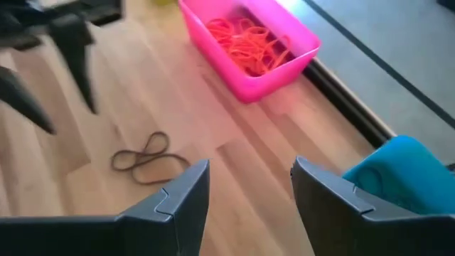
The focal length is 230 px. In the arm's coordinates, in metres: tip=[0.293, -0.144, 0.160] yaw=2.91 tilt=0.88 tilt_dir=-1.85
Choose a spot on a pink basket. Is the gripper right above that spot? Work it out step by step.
Pink basket: pixel (248, 43)
Where the gripper would land: (231, 220)
Gap right in the picture ~ 0.020 m
Gap up in the picture ~ 0.244 m
Picture right, in the arm's axes = (cos(yaw), sin(yaw)) = (cos(2.91), sin(2.91)) = (-0.973, 0.230)
Picture up, in the arm's axes = (-sin(yaw), cos(yaw)) = (-0.230, -0.973)
Move = gap right * picture right + gap up * picture up = 0.020 * (-0.973, 0.230) + 0.244 * (-0.230, -0.973) = (-0.076, -0.233) m
New position = tip + move = (0.293, -0.144) + (-0.076, -0.233) = (0.217, -0.377) m
Distance to move = sqrt((-0.076)**2 + (-0.233)**2) = 0.245 m
Lined up (within 0.02 m)? 0.245 >= 0.02, so no
